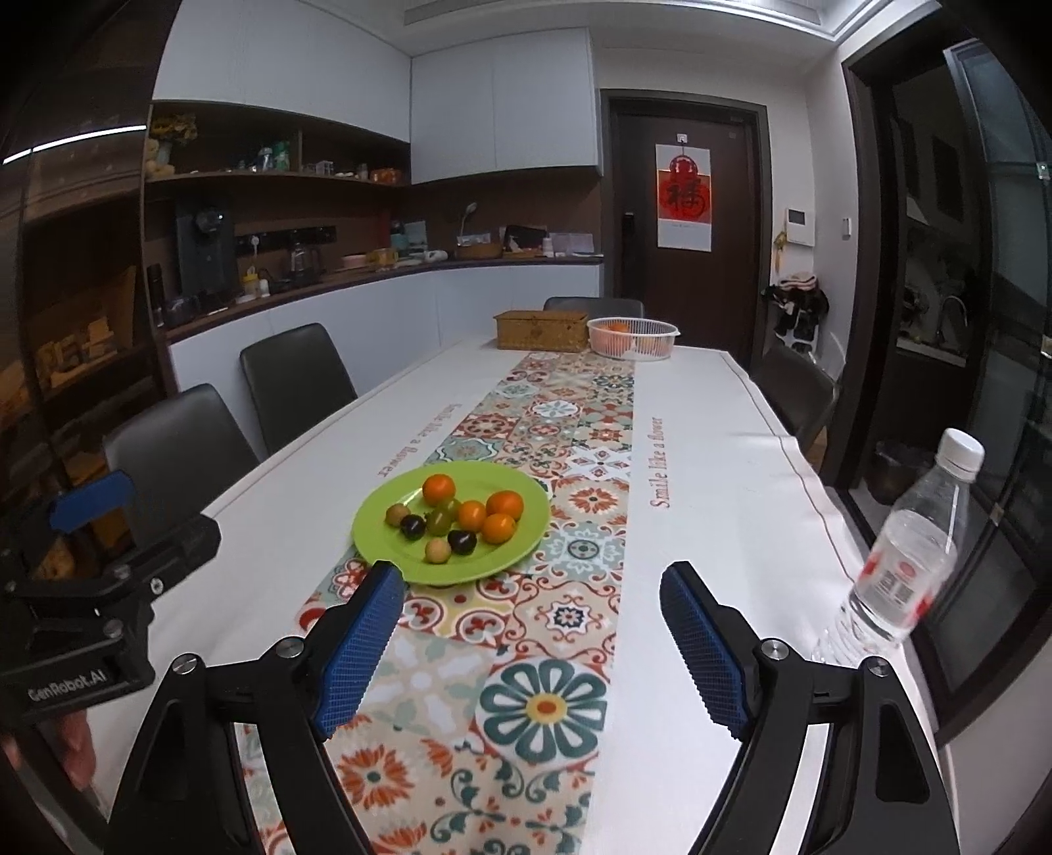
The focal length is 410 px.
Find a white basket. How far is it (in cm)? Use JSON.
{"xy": [648, 339], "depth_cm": 97.1}
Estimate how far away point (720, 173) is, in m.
1.765
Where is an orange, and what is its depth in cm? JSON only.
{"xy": [498, 527], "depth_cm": 39.4}
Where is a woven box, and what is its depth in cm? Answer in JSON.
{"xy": [520, 331], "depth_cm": 111.0}
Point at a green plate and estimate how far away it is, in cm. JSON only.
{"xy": [477, 479], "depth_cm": 50.2}
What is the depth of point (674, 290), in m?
2.185
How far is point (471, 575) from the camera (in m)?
0.346
